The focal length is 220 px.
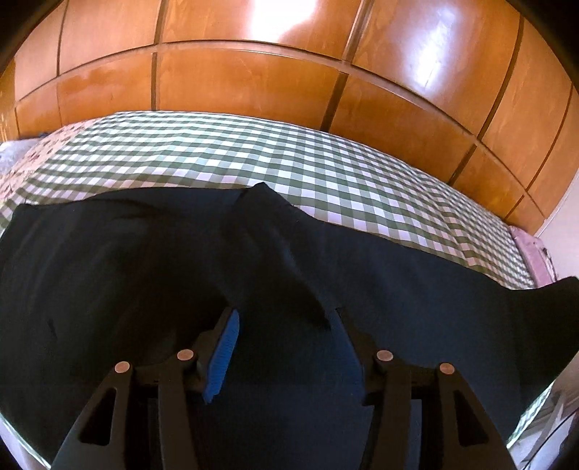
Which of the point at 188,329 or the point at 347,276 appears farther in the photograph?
the point at 347,276

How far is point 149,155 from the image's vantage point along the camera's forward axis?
239 millimetres

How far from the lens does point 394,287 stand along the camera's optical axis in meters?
0.149

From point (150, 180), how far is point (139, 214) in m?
0.096

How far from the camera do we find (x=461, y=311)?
0.486ft

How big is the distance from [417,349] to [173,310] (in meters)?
0.159

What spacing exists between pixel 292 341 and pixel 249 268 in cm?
5.3

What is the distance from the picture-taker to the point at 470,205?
0.414 m

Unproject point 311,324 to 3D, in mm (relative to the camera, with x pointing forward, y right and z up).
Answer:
(123, 15, -41)

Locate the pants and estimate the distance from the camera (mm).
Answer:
(152, 275), 118 mm

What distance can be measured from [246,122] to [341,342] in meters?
0.384

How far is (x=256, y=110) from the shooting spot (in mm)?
398

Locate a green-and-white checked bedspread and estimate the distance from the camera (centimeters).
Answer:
(253,159), 26.5 centimeters

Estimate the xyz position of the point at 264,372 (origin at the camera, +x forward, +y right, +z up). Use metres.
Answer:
(0.103, -0.010, -0.063)

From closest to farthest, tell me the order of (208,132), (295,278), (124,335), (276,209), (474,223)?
(124,335), (295,278), (276,209), (208,132), (474,223)

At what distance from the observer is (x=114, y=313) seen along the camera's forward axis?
0.315 feet

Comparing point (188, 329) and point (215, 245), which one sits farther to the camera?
point (215, 245)

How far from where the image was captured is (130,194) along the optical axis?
148mm

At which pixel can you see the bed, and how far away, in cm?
(290, 159), 28.1 cm

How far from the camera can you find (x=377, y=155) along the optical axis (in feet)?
1.262
